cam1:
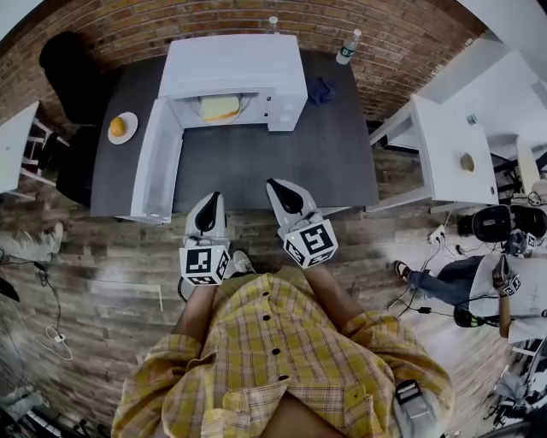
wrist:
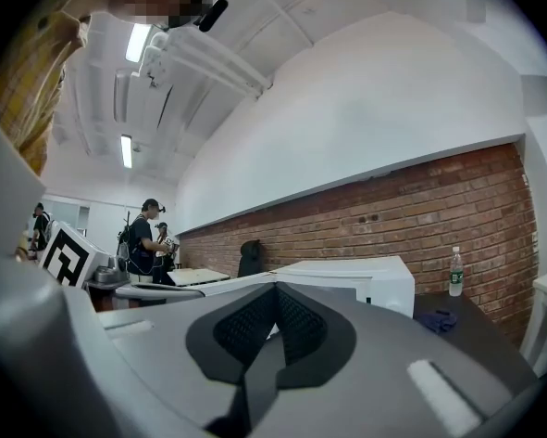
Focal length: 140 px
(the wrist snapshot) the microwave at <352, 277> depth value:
32 cm.
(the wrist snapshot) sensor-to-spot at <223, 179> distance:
165 cm.
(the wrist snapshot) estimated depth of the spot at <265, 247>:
124 cm.
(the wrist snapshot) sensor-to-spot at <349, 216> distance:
78 cm.
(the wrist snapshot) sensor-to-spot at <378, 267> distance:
35 cm.
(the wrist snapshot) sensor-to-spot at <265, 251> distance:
124 cm.
